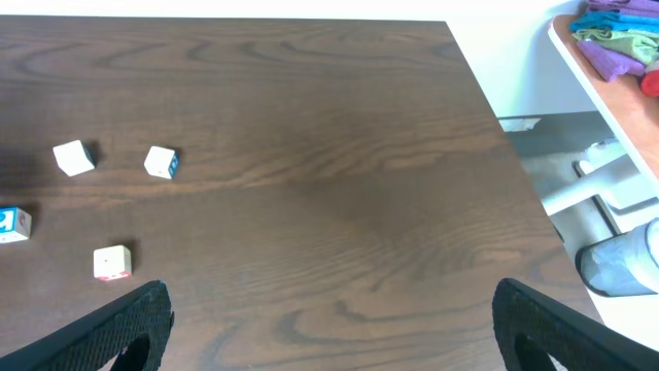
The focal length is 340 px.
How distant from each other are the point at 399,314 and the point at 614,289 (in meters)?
1.56

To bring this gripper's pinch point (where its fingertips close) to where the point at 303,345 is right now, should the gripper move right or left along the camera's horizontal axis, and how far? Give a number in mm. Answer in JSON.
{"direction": "left", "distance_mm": 28}

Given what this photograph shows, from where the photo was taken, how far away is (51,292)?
0.38 metres

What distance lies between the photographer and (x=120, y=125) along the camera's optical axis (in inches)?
18.99

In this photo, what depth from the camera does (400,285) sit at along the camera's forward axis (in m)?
0.47

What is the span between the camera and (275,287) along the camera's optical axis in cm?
43.0

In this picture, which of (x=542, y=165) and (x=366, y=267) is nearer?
(x=366, y=267)

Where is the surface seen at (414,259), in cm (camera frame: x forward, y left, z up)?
(48.6, -12.8, -11.0)

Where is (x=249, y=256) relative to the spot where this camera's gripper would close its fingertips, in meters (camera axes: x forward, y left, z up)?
(0.345, 0.101, -0.061)

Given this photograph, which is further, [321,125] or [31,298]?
[321,125]

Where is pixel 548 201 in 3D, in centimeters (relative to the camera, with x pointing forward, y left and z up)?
(100.9, -67.6, -5.4)

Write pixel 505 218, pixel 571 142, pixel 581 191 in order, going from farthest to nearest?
pixel 571 142 > pixel 581 191 > pixel 505 218

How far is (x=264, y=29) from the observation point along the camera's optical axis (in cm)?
62.4

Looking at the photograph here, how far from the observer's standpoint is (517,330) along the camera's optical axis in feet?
0.26

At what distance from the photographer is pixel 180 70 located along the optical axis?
0.55m

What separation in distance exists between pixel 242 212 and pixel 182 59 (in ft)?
0.96

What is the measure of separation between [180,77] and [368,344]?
488mm

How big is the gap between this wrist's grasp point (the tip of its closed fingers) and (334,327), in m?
0.36

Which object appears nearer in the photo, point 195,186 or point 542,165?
point 195,186

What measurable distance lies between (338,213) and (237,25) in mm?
403

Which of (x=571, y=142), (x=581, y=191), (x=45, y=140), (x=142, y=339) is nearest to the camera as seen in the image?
(x=142, y=339)

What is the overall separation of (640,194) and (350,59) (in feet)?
6.03

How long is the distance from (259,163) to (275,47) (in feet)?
0.80

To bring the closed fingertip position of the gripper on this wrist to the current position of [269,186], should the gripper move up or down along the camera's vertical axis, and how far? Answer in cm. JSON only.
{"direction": "up", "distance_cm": 3.1}

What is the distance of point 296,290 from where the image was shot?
0.43 meters

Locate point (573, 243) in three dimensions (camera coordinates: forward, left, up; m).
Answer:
(1.600, -1.192, -0.291)

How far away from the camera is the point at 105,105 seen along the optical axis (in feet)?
1.61
